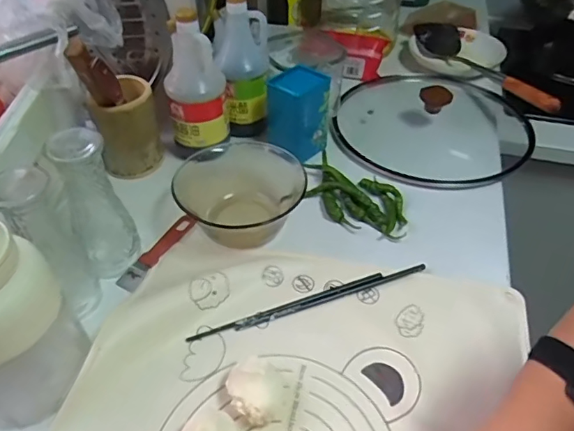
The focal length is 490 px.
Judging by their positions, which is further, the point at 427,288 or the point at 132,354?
the point at 427,288

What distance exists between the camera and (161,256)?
61.8 cm

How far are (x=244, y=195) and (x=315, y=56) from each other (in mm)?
393

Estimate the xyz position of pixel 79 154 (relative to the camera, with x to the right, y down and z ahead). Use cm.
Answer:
(-21.0, -6.2, 49.7)

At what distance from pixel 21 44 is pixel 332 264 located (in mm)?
420

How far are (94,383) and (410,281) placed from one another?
0.362 meters

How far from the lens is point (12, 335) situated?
0.397m

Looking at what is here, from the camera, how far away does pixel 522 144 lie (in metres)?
0.938

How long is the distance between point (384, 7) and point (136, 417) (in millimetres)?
860

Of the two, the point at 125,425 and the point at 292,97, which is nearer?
the point at 125,425

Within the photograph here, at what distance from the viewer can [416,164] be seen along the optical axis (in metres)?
0.886

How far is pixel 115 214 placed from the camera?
1.881 feet

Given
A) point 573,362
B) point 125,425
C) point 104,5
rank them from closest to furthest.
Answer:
1. point 573,362
2. point 125,425
3. point 104,5

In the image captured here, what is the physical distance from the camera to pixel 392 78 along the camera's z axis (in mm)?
962

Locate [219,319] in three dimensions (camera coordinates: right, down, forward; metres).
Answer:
(-0.075, 0.116, 0.550)

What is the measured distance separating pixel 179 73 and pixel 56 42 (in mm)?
189

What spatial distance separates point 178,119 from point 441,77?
21.18 inches

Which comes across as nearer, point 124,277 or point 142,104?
point 124,277

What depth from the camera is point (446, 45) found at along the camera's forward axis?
100.2 cm

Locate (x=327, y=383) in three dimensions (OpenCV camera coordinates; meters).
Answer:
(0.041, 0.170, 0.500)

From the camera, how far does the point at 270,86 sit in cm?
69.5

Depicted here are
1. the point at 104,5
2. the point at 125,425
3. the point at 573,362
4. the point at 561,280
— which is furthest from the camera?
the point at 561,280

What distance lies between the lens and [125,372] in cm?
49.1
